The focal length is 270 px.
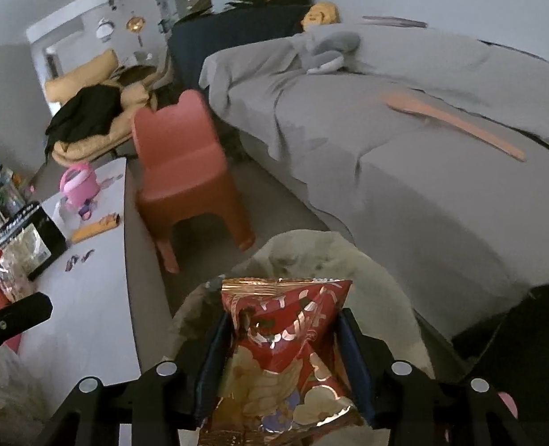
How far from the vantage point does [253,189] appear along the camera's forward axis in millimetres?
1299

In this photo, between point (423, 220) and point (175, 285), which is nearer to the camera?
point (423, 220)

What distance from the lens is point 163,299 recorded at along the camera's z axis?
663 millimetres

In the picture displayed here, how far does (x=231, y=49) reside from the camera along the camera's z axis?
1.350 meters

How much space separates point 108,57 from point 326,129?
1976 mm

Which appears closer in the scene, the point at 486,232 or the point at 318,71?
the point at 486,232

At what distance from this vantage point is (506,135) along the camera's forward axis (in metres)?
0.555

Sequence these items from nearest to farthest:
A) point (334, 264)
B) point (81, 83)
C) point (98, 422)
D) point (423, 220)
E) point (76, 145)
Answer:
1. point (98, 422)
2. point (334, 264)
3. point (423, 220)
4. point (76, 145)
5. point (81, 83)

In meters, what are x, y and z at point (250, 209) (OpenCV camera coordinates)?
(-0.101, -0.061, 1.183)

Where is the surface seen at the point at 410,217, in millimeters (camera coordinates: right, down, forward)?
(270, -16, 504)

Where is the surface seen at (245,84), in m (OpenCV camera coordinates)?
(-0.151, -0.720, 1.290)

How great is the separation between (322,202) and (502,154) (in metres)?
0.544

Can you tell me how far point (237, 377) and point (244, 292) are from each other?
0.122 ft

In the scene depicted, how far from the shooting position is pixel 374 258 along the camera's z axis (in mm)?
674

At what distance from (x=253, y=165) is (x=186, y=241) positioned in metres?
0.592

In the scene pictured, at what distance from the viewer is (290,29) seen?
5.051 ft

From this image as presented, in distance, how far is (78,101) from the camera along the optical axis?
1.357 meters

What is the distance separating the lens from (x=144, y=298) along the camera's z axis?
491mm

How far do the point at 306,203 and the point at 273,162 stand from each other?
0.809ft

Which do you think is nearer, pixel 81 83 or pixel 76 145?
pixel 76 145

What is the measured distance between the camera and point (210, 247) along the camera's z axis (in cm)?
106.1

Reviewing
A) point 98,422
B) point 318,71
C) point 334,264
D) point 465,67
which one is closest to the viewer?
point 98,422

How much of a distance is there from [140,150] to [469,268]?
3.566ft
